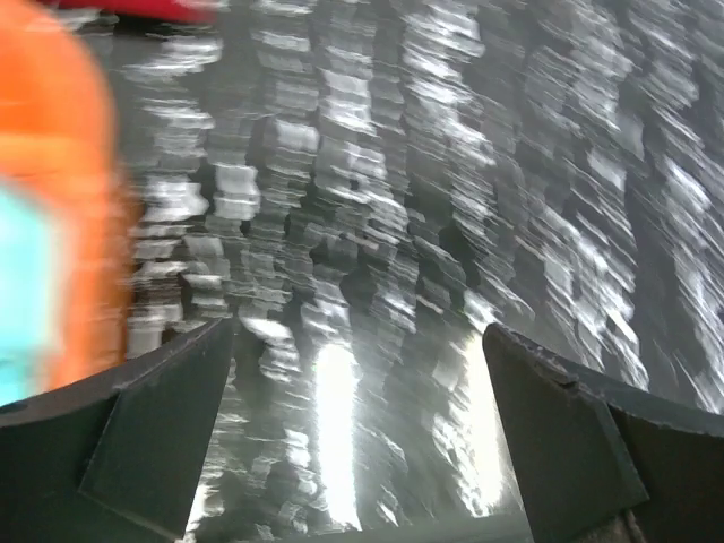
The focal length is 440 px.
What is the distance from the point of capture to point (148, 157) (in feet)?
1.271

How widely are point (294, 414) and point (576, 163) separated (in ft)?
1.374

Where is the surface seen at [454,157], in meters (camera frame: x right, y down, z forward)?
(0.096, -0.125, 0.469)

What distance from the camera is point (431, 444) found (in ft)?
1.362

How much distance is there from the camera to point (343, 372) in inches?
15.89

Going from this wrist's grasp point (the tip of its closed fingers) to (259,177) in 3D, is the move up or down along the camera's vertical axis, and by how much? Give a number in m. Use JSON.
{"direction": "up", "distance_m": 0.111}

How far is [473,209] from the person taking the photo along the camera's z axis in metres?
0.465

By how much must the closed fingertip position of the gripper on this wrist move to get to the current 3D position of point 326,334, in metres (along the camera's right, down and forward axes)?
(-0.032, 0.034, 0.255)

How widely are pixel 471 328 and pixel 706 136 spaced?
0.442 metres

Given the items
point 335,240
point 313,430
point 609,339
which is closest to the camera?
point 313,430

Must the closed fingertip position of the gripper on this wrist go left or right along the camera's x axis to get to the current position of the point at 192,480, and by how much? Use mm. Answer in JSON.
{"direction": "left", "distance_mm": 44}

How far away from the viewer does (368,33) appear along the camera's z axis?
467 millimetres

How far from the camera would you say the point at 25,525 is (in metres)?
0.064

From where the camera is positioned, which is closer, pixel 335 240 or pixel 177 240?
pixel 177 240

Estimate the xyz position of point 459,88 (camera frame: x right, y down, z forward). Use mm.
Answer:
(106, -207, 485)

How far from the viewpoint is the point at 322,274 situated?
0.412m

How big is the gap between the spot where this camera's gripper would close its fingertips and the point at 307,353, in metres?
0.258

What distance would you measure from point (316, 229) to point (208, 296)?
11.5cm

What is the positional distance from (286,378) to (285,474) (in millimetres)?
81

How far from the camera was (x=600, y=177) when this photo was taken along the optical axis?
518mm

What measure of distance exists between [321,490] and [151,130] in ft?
1.157

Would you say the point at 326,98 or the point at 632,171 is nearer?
the point at 326,98

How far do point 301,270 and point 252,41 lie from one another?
234mm

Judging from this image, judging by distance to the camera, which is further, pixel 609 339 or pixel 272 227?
pixel 609 339

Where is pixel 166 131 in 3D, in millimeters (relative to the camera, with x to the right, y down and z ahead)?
(-178, -130, 395)

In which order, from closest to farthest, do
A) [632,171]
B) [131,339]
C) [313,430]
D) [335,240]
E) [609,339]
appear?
[131,339] → [313,430] → [335,240] → [609,339] → [632,171]

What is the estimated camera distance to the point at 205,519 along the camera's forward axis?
355 millimetres
